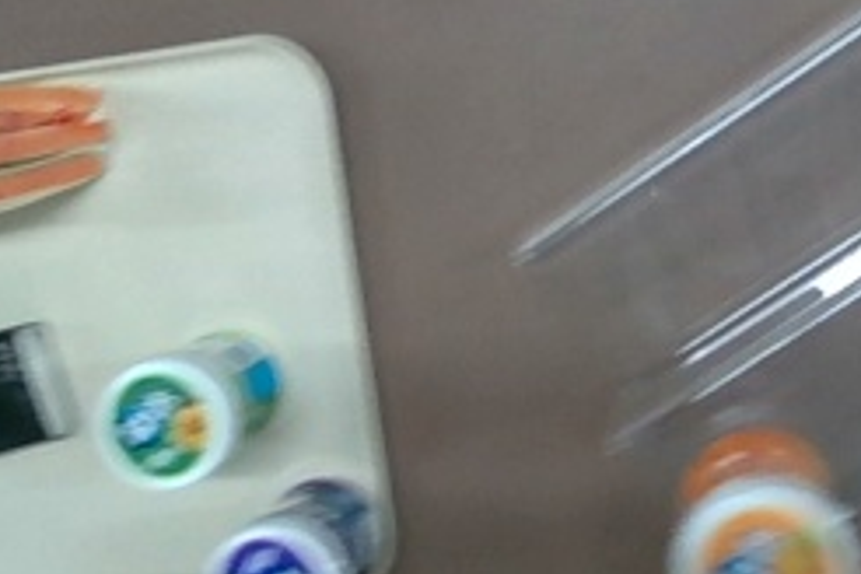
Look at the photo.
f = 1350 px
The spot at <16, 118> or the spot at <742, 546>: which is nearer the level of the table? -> The spot at <16, 118> is lower.
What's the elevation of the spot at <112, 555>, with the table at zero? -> Its height is 0.000m.
